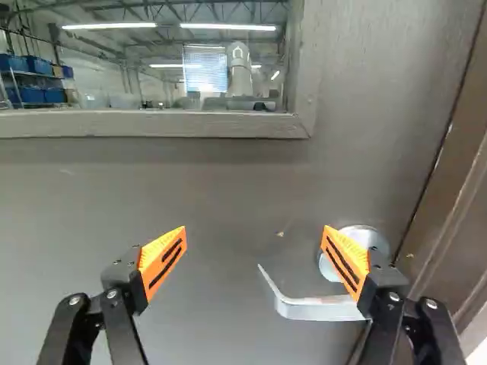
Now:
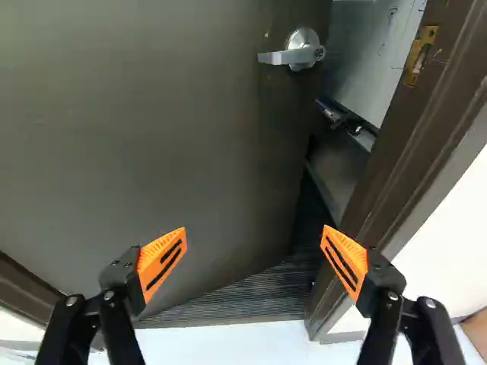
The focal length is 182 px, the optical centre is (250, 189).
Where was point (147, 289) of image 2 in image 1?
on the gripper
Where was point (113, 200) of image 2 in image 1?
hidden
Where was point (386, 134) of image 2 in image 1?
hidden
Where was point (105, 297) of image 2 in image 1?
on the gripper
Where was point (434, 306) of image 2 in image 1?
on the gripper
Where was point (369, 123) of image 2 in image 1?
hidden
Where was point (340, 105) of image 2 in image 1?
hidden
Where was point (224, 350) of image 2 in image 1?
out of view
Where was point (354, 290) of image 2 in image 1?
on the gripper
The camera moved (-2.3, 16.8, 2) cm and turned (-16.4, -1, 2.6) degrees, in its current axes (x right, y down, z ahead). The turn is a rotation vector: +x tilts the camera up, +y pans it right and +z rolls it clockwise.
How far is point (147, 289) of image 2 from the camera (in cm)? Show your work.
Match in image 1: it moves with the camera, so can't triangulate
Estimated depth ≈ 12.5 cm
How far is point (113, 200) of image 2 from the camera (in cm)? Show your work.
Match in image 1: hidden, so can't triangulate
Estimated depth ≈ 46.2 cm
